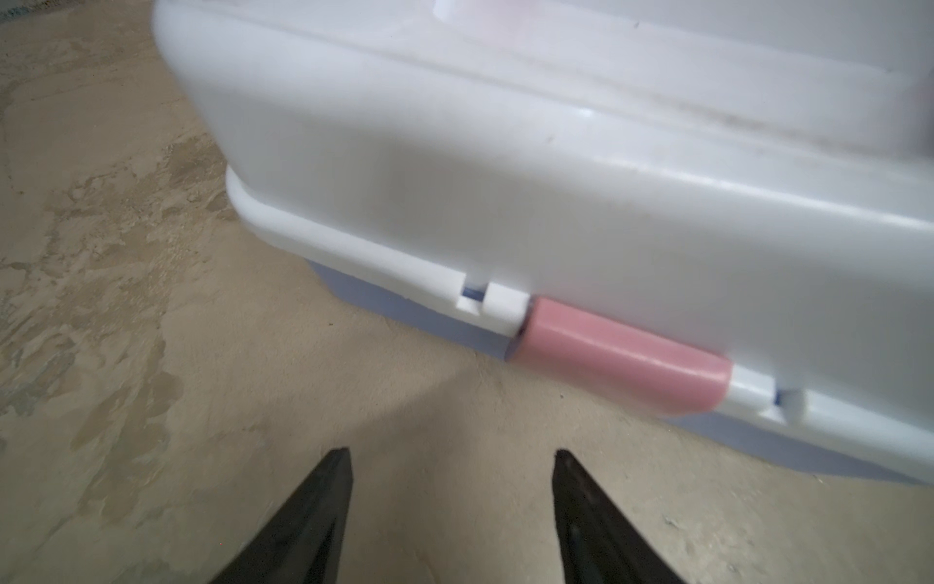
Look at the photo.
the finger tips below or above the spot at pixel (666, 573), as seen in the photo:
above
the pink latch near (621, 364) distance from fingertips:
5.6 cm
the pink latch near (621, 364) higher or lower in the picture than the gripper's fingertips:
higher
